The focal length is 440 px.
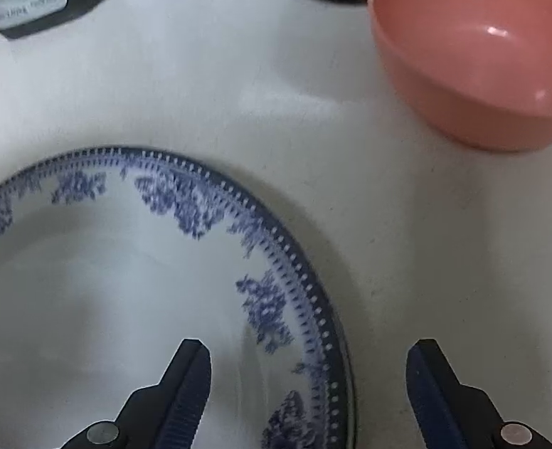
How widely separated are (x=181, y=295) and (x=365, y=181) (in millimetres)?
96

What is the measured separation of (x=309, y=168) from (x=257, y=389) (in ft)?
0.351

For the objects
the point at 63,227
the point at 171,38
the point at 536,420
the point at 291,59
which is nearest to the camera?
the point at 536,420

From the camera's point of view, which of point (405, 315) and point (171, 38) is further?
point (171, 38)

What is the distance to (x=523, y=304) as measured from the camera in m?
0.160

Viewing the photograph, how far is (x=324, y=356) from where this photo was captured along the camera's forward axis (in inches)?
5.35

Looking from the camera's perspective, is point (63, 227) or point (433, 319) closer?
point (433, 319)

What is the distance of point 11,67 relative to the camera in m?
0.290

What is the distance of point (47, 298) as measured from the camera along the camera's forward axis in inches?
7.21

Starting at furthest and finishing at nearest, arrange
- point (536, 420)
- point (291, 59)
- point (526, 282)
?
point (291, 59) > point (526, 282) > point (536, 420)

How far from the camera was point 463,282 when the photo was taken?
0.168m

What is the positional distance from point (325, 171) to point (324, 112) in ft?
0.123

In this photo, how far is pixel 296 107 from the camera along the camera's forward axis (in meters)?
0.225

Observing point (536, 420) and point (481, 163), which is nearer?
point (536, 420)

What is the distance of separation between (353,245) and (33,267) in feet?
0.489

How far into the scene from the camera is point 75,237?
0.613 ft

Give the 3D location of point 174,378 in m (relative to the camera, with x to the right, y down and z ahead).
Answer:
(-0.023, 0.035, 0.093)

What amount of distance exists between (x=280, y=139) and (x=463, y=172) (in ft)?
0.298

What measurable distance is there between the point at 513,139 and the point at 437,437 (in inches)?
5.34

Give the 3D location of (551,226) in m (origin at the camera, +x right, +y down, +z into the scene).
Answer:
(0.128, 0.001, 0.175)

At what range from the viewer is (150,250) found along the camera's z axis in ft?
0.587

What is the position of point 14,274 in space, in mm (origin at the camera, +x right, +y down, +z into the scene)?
(-126, 23, 183)

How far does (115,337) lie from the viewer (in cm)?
17.3
